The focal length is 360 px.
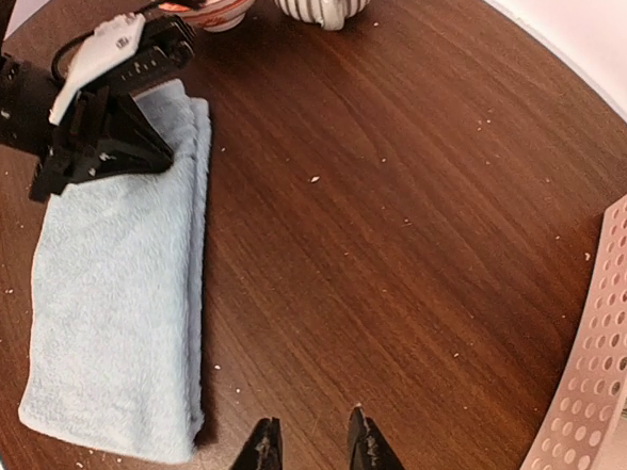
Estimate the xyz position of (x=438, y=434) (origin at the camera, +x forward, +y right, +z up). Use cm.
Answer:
(20.6, 8.4, -13.2)

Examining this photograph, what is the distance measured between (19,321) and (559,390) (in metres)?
0.450

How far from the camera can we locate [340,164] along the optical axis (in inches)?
10.47

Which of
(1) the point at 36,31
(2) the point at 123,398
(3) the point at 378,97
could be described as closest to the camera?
(2) the point at 123,398

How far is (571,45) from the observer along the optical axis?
0.931 feet

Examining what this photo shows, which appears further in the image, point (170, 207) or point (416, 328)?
point (170, 207)

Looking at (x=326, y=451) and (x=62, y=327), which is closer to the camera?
(x=326, y=451)

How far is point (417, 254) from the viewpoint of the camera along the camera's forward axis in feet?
0.794

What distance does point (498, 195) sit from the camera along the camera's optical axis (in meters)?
0.249

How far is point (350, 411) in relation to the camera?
0.708 feet

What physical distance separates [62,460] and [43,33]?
1.837 feet

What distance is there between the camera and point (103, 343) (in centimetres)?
23.9

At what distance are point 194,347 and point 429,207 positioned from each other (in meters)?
0.193

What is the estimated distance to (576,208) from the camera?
240 mm

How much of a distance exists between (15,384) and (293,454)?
26.5cm

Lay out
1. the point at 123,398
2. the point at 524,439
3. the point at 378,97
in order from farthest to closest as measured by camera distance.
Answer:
the point at 378,97, the point at 123,398, the point at 524,439

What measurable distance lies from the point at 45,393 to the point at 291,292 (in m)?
0.230

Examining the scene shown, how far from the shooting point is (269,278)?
0.806ft

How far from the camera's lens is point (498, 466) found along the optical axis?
0.193m

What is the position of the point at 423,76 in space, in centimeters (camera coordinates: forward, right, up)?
(28.5, 9.6, 13.8)

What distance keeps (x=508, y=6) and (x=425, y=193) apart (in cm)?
27.6

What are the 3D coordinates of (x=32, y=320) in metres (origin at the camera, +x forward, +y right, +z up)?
(0.251, -0.253, -0.076)
